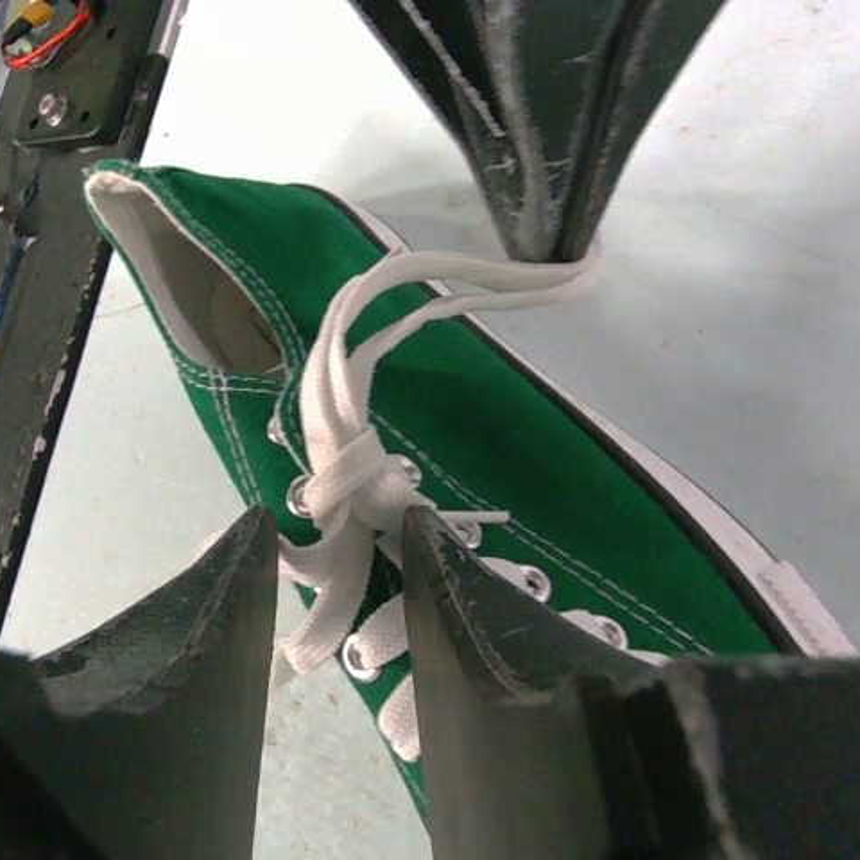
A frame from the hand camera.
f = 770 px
- the shoe at (319,429) z distance from camera: 15.5 centimetres.
- the shoe at (319,429) lateral position vs fingertips: 0.3 centimetres left.
